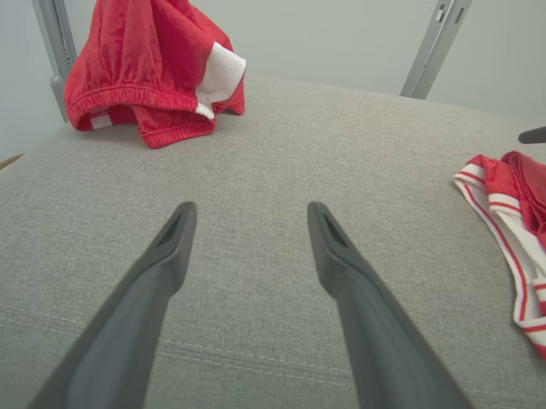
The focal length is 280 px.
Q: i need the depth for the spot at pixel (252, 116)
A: 35.0 centimetres or so.
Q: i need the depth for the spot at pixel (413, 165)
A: 31.0 centimetres or so.
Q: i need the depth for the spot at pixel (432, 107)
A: 46.3 centimetres or so.
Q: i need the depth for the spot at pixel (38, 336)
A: 16.4 centimetres or so.
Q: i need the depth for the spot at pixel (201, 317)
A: 18.3 centimetres or so.
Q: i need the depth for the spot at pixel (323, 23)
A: 69.0 centimetres or so.
